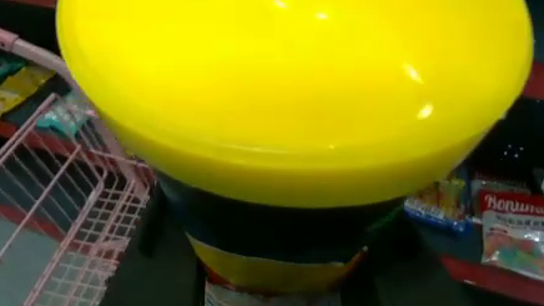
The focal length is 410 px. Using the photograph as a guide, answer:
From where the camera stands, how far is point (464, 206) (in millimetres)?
849

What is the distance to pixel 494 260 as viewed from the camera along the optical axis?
0.79 m

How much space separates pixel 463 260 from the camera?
796mm

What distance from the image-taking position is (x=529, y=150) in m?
0.94

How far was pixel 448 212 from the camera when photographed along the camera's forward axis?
82.9cm

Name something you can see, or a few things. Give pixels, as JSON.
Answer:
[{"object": "yellow lid", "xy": [291, 46]}]

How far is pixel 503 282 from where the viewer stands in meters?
0.79

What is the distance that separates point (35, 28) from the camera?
113.1cm

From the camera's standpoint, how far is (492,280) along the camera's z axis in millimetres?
795
